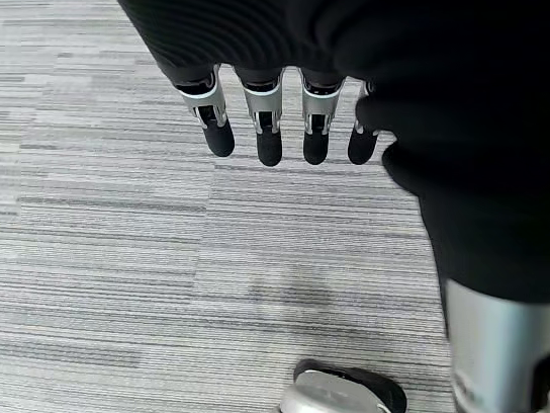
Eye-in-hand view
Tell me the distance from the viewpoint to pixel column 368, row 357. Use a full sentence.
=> Pixel column 368, row 357 sits 52.8 cm from the camera.
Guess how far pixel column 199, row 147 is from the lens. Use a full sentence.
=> The estimated depth of pixel column 199, row 147 from the camera is 73.1 cm.
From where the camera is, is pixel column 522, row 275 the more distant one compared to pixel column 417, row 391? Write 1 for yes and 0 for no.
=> 0
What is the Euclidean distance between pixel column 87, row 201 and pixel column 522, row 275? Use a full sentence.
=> The vector from pixel column 87, row 201 to pixel column 522, row 275 has a length of 77.0 cm.
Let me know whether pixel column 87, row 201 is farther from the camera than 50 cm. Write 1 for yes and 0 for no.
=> 1
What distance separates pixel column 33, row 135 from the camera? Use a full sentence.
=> Seen from the camera, pixel column 33, row 135 lies at a depth of 78.4 cm.
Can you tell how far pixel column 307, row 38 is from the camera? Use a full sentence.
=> The camera is separated from pixel column 307, row 38 by 10.4 cm.
